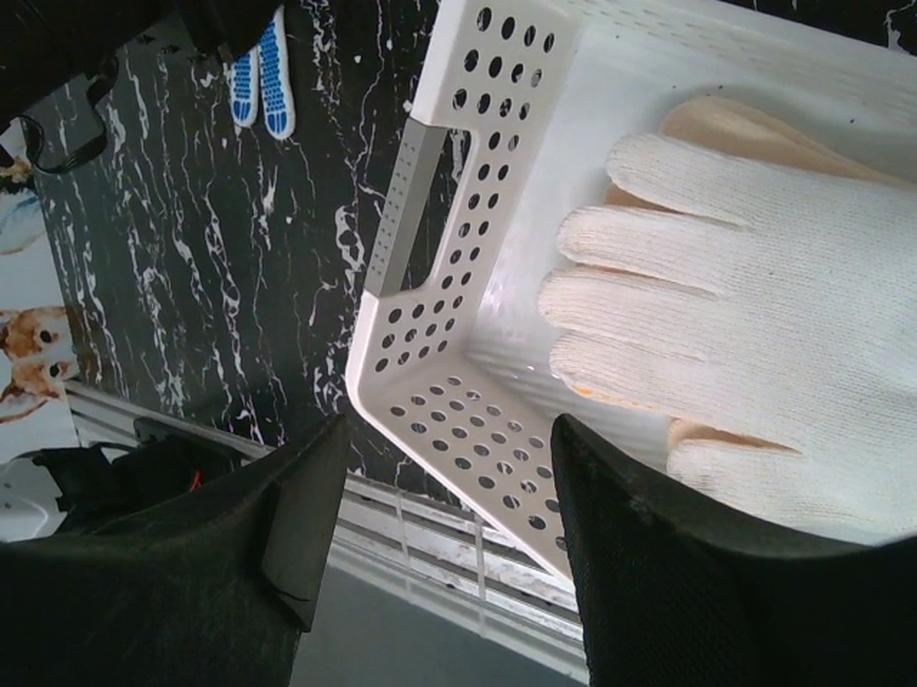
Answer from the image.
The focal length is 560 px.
Prompt: Relative to the gripper, how far over to the left or right is the white glove? Roughly is fine.
Response: Right by 0.12m

Prompt: How far are you from the white storage basket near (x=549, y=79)? Measure from the fingertips. Roughly is fine.
Response: Approx. 0.18m

Prompt: gripper pushed 0.047m where it points... still short of the white glove? Return a boolean.
Response: True

